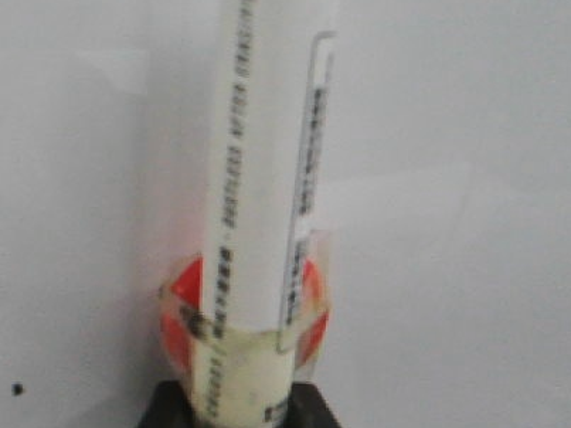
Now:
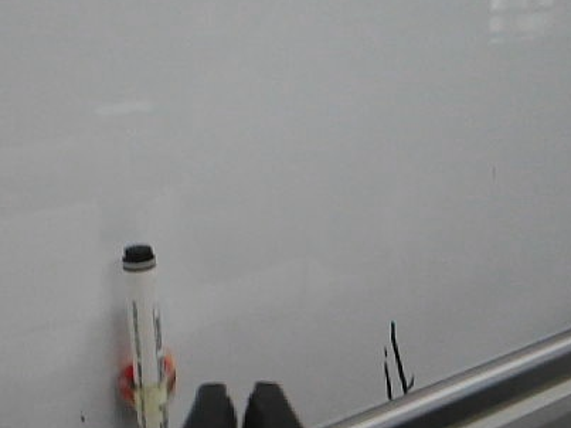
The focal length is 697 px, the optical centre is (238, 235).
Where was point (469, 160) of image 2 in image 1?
out of view
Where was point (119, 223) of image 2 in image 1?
out of view
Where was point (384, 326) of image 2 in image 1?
out of view
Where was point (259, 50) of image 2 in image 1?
out of view
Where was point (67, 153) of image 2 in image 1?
out of view
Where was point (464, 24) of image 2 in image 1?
out of view
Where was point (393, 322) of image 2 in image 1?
out of view
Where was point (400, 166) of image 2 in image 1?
out of view
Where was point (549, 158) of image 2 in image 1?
out of view
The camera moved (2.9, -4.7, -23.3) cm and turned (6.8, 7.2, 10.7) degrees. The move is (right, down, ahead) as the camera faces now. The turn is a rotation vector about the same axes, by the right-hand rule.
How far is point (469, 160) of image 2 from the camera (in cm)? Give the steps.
Match in image 1: out of view, so can't triangulate
Depth ≈ 42.5 cm
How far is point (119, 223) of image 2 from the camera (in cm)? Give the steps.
Match in image 1: out of view, so can't triangulate
Depth ≈ 32.5 cm
